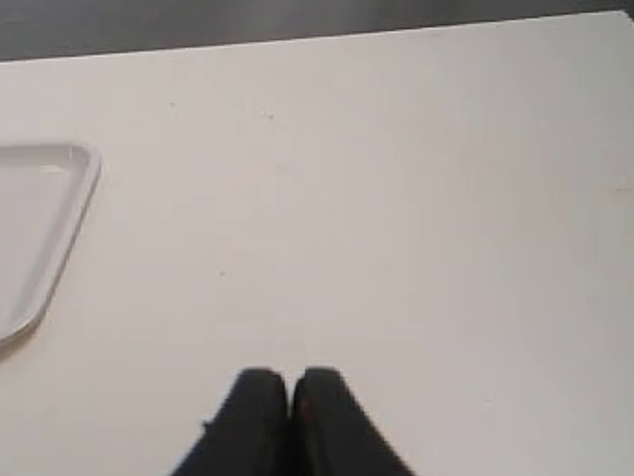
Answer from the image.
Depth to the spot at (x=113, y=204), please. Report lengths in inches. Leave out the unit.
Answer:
21.4
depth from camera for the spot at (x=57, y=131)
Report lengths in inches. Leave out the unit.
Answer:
24.7
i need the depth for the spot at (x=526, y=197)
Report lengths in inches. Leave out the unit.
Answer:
21.1
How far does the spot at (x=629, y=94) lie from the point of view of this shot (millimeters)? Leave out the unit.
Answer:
642
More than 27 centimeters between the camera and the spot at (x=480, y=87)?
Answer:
Yes
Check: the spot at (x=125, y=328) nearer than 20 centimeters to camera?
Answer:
No
